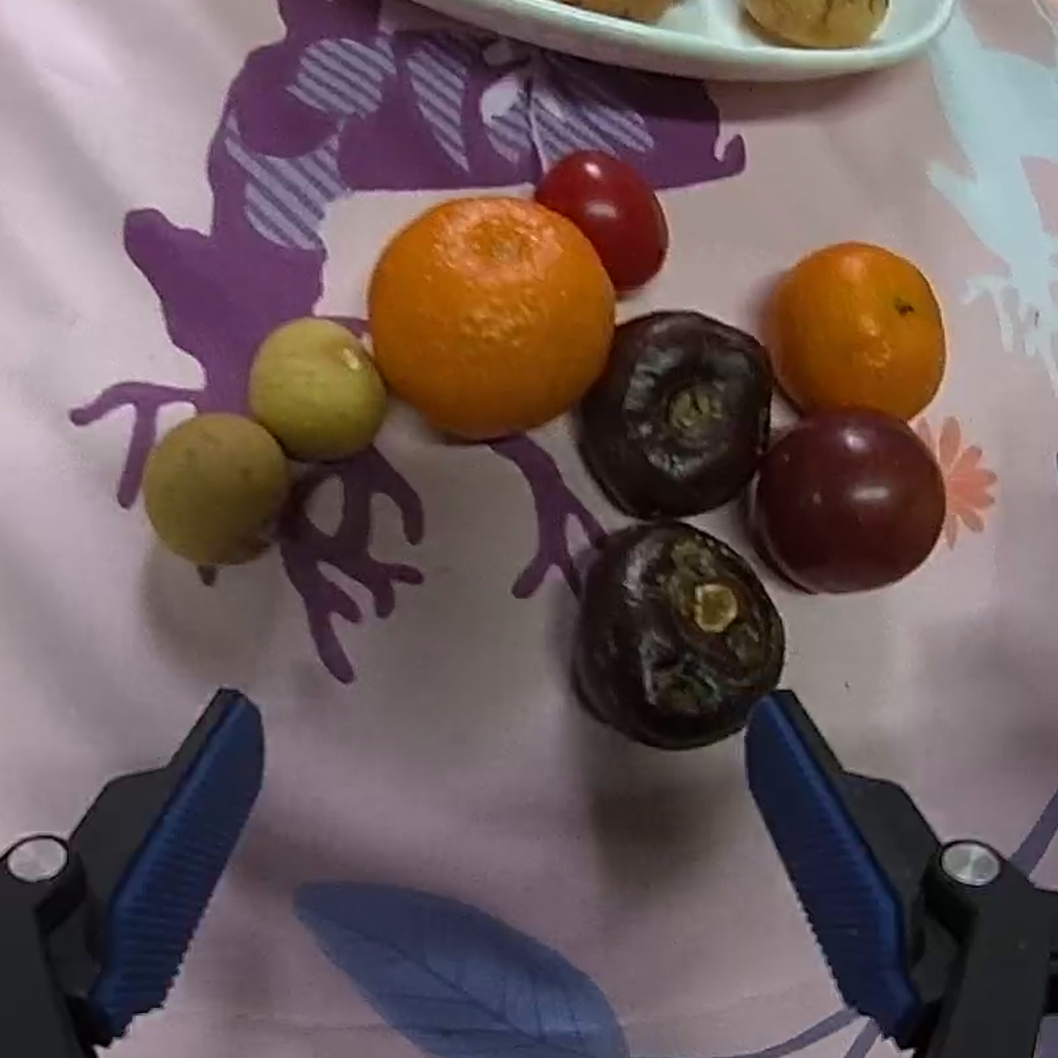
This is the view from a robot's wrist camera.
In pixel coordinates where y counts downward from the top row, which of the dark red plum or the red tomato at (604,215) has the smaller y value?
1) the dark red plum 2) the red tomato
2
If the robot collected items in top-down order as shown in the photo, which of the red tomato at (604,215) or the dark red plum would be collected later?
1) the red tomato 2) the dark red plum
2
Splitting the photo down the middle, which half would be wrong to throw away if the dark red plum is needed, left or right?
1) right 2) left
1
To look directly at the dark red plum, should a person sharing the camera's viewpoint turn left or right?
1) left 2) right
2
